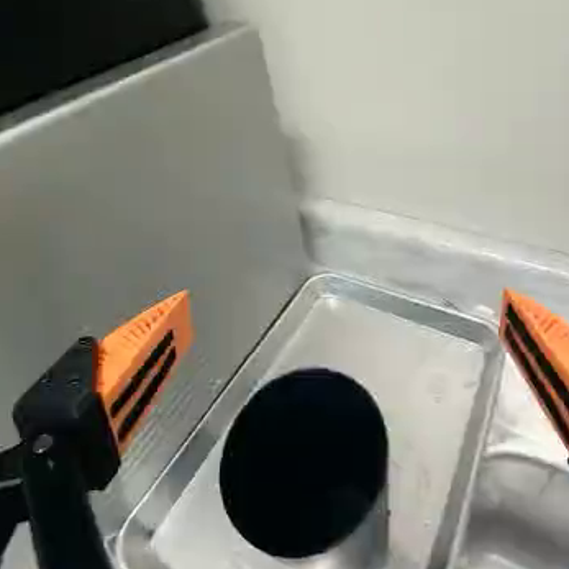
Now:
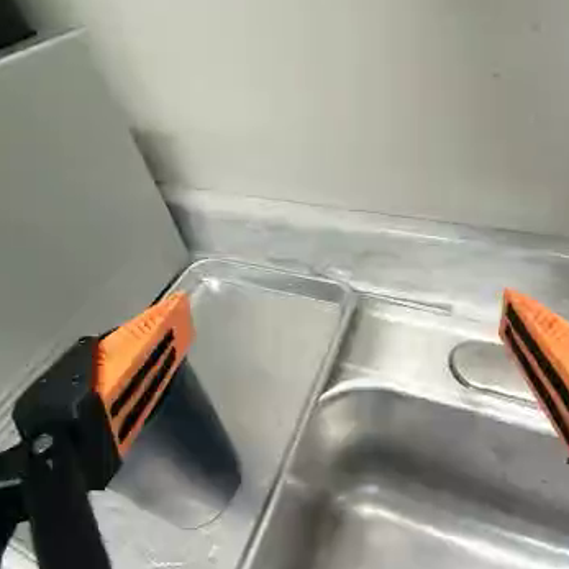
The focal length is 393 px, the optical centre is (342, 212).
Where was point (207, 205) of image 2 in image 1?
[337, 218]
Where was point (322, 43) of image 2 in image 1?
[525, 50]
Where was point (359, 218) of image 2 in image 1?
[516, 252]
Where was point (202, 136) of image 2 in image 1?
[343, 144]
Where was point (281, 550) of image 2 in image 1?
out of view
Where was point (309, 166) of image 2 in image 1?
[464, 187]
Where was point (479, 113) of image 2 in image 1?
out of view
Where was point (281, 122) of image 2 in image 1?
[443, 136]
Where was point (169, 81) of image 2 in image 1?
[320, 82]
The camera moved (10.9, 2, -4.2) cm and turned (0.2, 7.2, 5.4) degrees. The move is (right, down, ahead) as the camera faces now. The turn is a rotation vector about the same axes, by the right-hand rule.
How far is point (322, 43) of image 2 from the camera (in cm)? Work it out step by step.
In image 1: (525, 50)
Lens distortion: small
Without the rotation = (525, 50) rotated by (-0.2, -7.2, -5.4) degrees = (453, 46)
Parallax in x = 453 - 322 = 131 px
Pixels from centre = 453 - 342 = 111 px
Depth = (focal length * move right - pixels from centre * move ahead) / parallax = (393 * 10.9 - 111 * (-4.2)) / 131 = (4283.7 - (-466.2)) / 131 = 4749.9 / 131 = 36.3 cm
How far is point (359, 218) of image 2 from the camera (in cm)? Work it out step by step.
In image 1: (516, 252)
Lens distortion: small
Without the rotation = (516, 252) rotated by (-0.2, -7.2, -5.4) degrees = (463, 238)
Parallax in x = 463 - 359 = 104 px
Pixels from centre = 463 - 342 = 121 px
Depth = (focal length * move right - pixels from centre * move ahead) / parallax = (393 * 10.9 - 121 * (-4.2)) / 104 = (4283.7 - (-508.2)) / 104 = 4791.9 / 104 = 46.1 cm
